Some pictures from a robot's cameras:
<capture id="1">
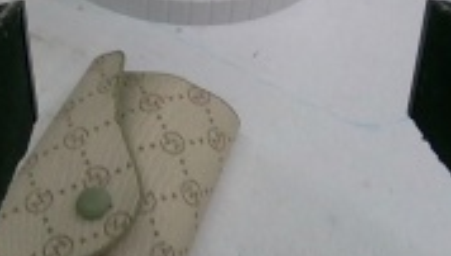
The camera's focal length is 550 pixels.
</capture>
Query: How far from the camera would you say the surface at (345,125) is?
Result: 23.8 centimetres
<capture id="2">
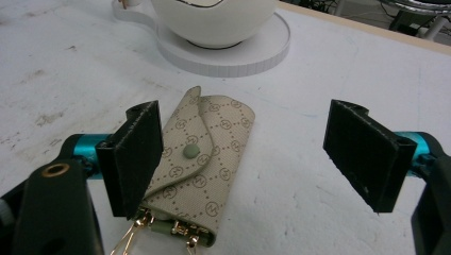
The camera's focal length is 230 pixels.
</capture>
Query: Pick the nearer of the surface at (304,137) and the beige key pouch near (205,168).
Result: the beige key pouch near (205,168)
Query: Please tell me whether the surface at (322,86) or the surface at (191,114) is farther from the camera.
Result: the surface at (322,86)
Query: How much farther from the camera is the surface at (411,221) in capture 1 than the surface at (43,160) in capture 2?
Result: 4.7 centimetres
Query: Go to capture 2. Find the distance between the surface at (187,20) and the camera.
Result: 21.0 centimetres
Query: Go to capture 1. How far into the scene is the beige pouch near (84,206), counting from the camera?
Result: 16.5 centimetres
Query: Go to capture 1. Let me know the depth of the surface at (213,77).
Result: 24.5 centimetres
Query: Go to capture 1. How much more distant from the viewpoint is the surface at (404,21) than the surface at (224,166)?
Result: 6.5 centimetres
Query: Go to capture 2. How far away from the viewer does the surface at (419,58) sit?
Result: 28.6 centimetres
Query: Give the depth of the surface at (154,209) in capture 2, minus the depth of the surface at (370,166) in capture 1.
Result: -9.4 centimetres
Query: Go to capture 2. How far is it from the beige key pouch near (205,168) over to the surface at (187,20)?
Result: 14.0 centimetres
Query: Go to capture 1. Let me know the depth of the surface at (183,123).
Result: 19.8 centimetres
